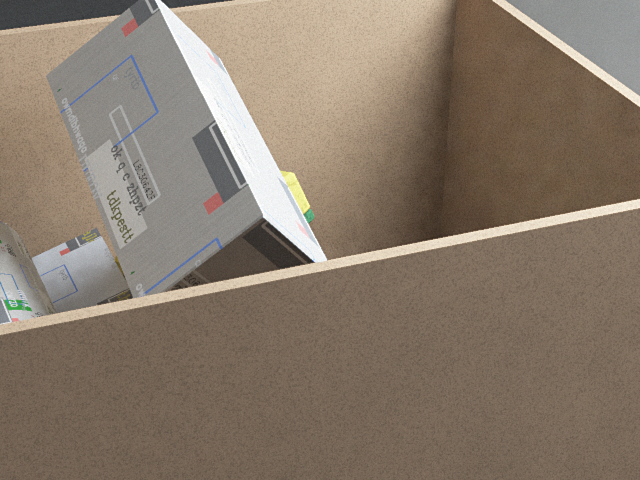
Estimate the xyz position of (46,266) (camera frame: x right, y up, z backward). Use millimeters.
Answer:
(-155, -15, -837)

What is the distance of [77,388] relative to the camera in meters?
0.587

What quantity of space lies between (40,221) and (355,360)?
0.311 metres

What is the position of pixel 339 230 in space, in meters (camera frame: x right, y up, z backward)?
(0.013, 0.006, -0.970)

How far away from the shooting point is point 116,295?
79.7 centimetres

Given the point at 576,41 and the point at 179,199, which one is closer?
the point at 179,199

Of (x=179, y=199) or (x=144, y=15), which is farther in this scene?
(x=144, y=15)

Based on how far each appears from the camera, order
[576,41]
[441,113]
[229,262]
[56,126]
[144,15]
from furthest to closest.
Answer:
1. [576,41]
2. [441,113]
3. [56,126]
4. [144,15]
5. [229,262]

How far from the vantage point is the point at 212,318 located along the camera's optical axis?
597 millimetres

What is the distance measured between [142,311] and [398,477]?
6.56 inches

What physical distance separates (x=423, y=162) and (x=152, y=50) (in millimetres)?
281

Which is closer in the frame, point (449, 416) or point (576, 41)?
point (449, 416)

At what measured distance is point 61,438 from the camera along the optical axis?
0.596 m

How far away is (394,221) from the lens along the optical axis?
98.4 cm

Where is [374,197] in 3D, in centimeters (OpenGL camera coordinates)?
(3.6, 2.8, -96.8)

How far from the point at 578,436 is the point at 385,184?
0.968ft

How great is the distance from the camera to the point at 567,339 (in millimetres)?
681

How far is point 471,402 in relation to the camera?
676mm

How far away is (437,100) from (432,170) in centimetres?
5.1

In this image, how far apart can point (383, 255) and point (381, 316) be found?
2.9 cm

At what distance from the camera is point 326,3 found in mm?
885

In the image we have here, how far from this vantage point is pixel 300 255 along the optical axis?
671 millimetres

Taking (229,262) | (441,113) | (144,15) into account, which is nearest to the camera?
(229,262)
